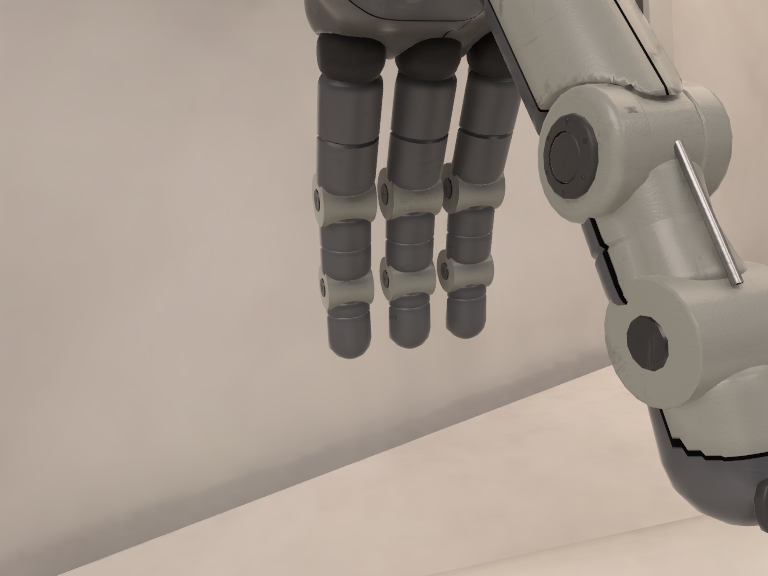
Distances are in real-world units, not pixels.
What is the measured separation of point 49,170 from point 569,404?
720 millimetres

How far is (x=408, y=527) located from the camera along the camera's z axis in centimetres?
56.0

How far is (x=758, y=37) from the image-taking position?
1.42 metres

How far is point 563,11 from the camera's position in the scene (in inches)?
4.97

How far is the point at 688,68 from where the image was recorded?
1242mm

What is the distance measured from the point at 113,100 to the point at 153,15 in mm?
105

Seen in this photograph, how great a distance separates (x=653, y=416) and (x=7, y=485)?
63.8 centimetres

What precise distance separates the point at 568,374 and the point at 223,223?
68.3 centimetres

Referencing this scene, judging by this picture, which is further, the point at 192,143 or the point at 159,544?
the point at 192,143

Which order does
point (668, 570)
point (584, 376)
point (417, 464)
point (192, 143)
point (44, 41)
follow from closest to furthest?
point (668, 570), point (44, 41), point (192, 143), point (417, 464), point (584, 376)

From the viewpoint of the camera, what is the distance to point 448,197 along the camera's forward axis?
0.27 m

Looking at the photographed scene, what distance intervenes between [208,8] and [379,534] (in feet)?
1.94

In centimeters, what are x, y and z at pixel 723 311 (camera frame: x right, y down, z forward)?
(6.0, 0.4, 10.2)

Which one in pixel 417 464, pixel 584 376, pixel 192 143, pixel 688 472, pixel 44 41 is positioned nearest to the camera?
pixel 688 472

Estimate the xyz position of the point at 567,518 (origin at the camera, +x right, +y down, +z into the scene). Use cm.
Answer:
(17.3, 21.7, 54.7)

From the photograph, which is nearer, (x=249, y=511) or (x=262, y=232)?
(x=249, y=511)

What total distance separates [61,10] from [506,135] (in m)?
0.54

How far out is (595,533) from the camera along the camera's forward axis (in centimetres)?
51.8

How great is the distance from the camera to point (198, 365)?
2.189ft

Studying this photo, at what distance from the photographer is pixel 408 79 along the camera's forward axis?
21.9 cm

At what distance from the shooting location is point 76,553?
603 millimetres

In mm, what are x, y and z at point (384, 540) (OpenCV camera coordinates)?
(0, 235, 541)

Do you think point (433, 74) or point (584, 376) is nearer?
point (433, 74)
